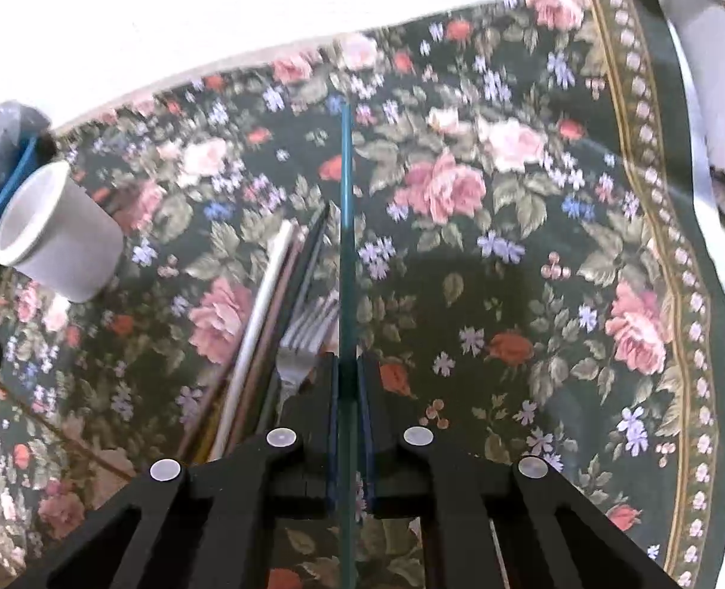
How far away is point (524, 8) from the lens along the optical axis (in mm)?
204

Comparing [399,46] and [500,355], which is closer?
[500,355]

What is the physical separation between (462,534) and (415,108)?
29.6cm

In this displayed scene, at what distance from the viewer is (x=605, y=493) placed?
146 mm

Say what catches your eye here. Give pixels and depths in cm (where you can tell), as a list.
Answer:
- silver fork (307, 334): 20.8 cm
- thin blue-green stick (346, 214)
- floral cloth (531, 250): 20.4 cm

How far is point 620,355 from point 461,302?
0.103 metres

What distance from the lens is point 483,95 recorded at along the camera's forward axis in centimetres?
26.7

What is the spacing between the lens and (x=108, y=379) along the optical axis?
0.723ft

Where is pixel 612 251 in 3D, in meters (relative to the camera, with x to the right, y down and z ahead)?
(0.161, -0.025, 0.196)

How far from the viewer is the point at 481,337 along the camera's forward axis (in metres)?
0.185

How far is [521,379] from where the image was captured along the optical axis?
17.5 cm

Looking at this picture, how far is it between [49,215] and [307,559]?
0.269 m

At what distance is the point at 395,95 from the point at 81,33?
373mm

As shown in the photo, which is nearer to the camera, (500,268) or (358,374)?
(358,374)

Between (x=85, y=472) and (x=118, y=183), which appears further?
(x=118, y=183)

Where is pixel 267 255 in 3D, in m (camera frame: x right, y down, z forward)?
(-0.063, -0.026, 0.239)

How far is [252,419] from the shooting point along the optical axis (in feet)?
0.635

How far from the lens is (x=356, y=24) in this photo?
28.3 centimetres
